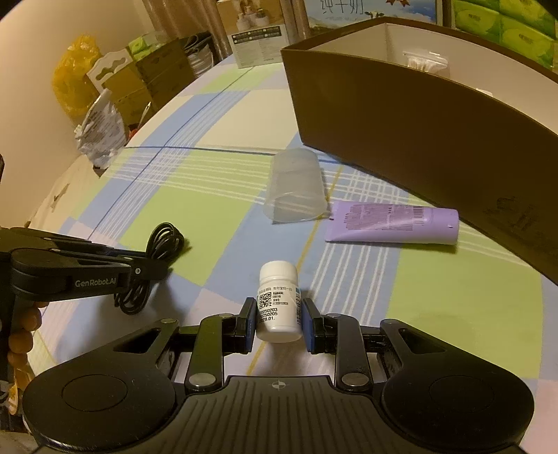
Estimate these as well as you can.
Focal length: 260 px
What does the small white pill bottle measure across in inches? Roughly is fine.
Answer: 1 inch.
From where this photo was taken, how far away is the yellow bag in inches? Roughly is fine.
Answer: 37 inches.
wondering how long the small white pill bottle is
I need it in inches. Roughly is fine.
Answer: 2 inches.
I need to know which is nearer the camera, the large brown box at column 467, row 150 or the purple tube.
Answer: The large brown box.
